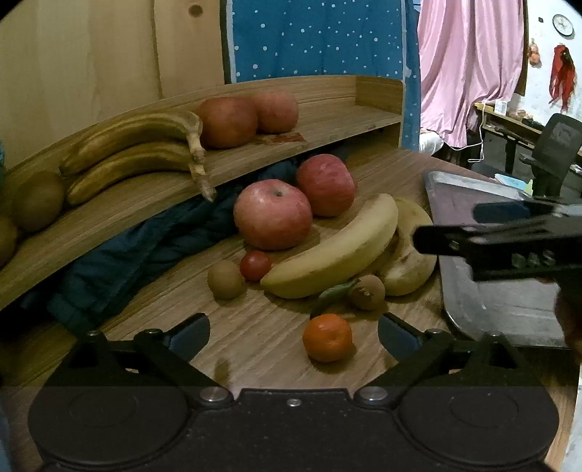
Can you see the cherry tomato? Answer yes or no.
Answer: Yes.
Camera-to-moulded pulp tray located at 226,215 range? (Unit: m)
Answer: Not in this picture.
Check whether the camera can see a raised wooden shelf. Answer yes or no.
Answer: Yes.
